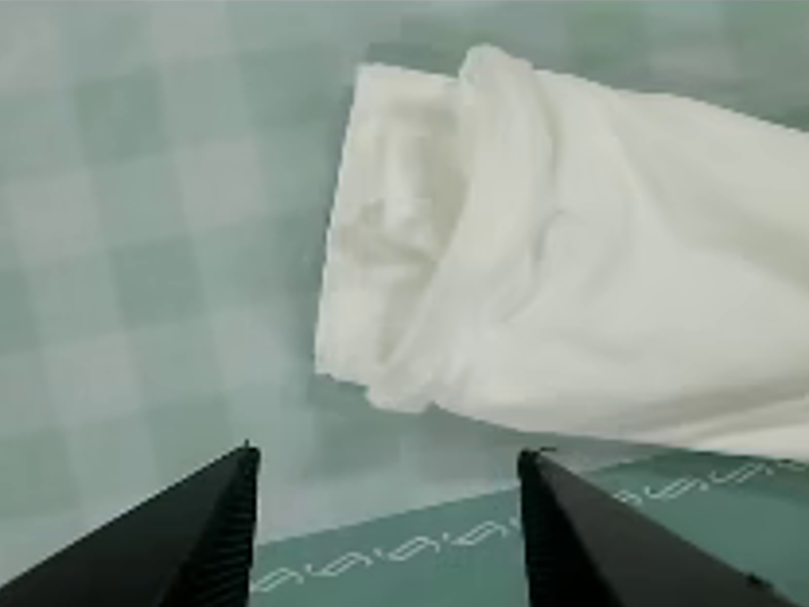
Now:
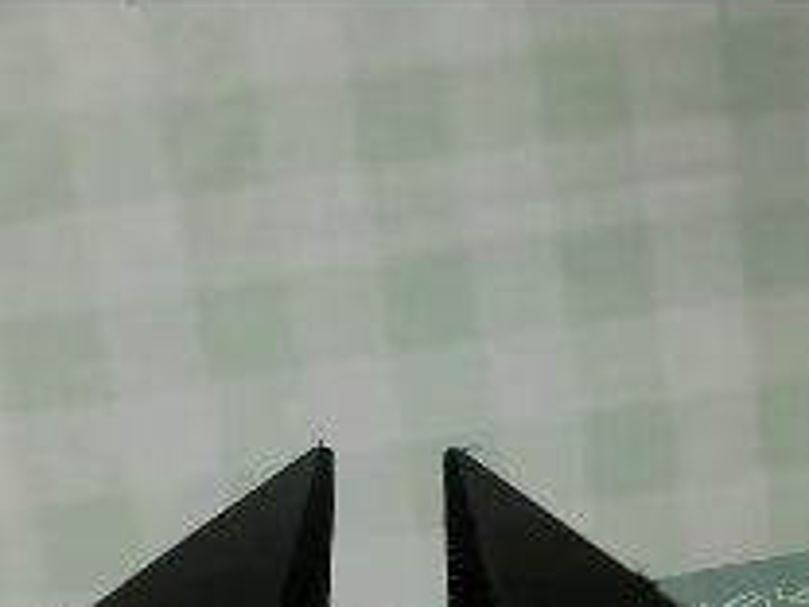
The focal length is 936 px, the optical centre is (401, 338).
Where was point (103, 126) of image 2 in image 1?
[24, 108]
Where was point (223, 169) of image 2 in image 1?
[133, 140]
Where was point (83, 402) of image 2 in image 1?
[23, 351]
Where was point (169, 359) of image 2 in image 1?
[96, 310]
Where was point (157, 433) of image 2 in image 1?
[90, 376]
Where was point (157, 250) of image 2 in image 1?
[79, 215]
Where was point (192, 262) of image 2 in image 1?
[111, 223]
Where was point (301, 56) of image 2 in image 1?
[196, 36]
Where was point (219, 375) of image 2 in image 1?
[141, 322]
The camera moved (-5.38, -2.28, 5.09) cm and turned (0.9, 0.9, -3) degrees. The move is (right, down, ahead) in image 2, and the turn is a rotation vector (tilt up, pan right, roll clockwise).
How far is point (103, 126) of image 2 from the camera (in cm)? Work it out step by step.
In image 1: (24, 108)
Lens distortion: small
Without the rotation = (24, 108) rotated by (-0.9, -0.9, 3) degrees = (21, 102)
Disparity in x = 21 - 103 = -82 px
Pixels from centre = 21 - 401 = -380 px
Depth = (focal length * move right - pixels from centre * move ahead) / disparity = (936 * (-5.38) - (-380) * 5.09) / (-82) = (-5035.68 - (-1934.2)) / (-82) = -3101.48 / (-82) = 37.8 cm
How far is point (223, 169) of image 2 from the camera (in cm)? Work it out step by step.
In image 1: (133, 140)
Lens distortion: small
Without the rotation = (133, 140) rotated by (-0.9, -0.9, 3) degrees = (128, 140)
Disparity in x = 128 - 223 = -95 px
Pixels from centre = 128 - 401 = -273 px
Depth = (focal length * move right - pixels from centre * move ahead) / disparity = (936 * (-5.38) - (-273) * 5.09) / (-95) = (-5035.68 - (-1389.57)) / (-95) = -3646.11 / (-95) = 38.4 cm
